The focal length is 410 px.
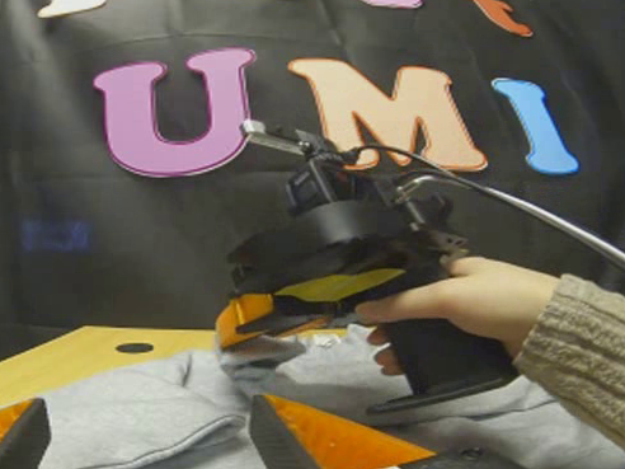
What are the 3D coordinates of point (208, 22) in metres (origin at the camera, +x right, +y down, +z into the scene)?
(-0.182, -0.539, 0.773)

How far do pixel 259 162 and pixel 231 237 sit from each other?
0.577 feet

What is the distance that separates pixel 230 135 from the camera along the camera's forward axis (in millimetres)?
750

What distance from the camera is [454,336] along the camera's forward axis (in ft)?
0.674

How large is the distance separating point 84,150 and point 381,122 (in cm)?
58.8

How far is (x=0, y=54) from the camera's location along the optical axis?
2.082 ft

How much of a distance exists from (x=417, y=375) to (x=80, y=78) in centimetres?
84.7

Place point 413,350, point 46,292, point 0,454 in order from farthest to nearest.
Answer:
point 46,292 > point 413,350 > point 0,454

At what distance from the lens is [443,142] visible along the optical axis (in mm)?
762

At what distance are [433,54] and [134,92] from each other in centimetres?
65.9

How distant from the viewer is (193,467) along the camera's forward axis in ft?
0.614

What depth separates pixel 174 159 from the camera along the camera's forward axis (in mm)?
722

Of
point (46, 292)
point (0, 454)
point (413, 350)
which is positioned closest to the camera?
point (0, 454)

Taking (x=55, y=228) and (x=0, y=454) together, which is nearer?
(x=0, y=454)

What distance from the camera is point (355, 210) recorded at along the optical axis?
0.175 metres

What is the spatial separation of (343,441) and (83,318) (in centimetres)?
71.5

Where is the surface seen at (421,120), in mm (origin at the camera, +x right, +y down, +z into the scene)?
(234, -251, 769)

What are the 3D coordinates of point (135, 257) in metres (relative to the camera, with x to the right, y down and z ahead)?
(-0.331, 0.048, 0.707)

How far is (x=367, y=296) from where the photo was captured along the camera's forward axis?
0.743 feet

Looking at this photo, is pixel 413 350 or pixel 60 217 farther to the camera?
pixel 60 217

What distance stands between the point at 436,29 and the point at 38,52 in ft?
2.998

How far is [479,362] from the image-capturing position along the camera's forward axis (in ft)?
0.631

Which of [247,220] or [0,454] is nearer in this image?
[0,454]
